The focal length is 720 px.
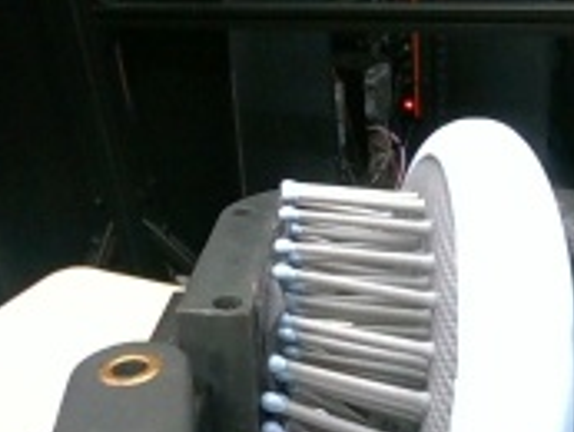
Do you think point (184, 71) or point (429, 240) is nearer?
point (429, 240)

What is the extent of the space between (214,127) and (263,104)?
0.352ft

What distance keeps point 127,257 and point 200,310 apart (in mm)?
1546

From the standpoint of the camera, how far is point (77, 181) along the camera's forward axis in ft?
5.145

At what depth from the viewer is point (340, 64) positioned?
6.054 ft

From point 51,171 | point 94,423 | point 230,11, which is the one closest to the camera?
point 94,423

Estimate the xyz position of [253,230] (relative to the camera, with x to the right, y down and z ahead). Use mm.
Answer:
(-4, 2, 100)

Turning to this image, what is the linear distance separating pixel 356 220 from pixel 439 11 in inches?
37.75

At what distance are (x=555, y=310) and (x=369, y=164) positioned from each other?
6.030 ft

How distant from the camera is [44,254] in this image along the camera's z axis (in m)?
1.533

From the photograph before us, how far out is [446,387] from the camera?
0.080 metres

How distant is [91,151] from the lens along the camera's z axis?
1510mm

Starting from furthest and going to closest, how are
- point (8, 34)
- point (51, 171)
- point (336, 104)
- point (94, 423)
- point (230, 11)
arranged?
point (336, 104) → point (51, 171) → point (8, 34) → point (230, 11) → point (94, 423)

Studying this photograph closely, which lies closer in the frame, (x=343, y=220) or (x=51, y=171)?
(x=343, y=220)

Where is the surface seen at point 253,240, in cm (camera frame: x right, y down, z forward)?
(-0.4, 0.3, 9.6)

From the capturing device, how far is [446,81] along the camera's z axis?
1860mm

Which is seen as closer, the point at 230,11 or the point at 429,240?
the point at 429,240

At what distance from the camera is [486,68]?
1.662 meters

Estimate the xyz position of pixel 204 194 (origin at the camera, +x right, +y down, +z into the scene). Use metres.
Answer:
(-0.166, -0.043, 1.509)

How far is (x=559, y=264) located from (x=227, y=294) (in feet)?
0.127

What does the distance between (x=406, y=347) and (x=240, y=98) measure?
131.7cm

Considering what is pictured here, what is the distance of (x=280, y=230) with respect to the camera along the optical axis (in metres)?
0.109

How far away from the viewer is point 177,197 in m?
1.556
